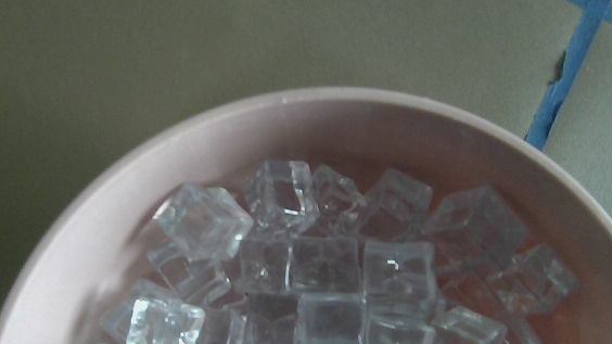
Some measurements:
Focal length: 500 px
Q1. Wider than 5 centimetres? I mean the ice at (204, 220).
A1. no

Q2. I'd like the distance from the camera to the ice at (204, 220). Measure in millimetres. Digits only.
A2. 179

